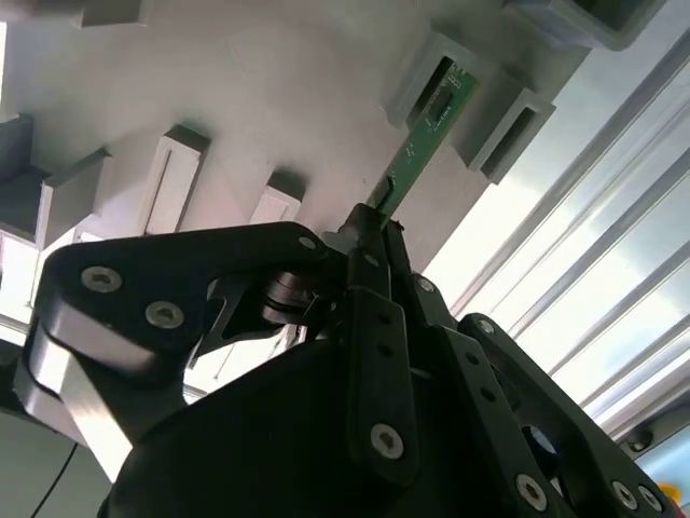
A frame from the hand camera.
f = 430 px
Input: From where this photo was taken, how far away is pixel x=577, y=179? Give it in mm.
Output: 199
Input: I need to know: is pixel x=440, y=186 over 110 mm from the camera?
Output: Yes
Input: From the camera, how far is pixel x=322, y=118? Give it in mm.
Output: 181
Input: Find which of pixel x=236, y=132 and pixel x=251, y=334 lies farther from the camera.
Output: pixel x=236, y=132
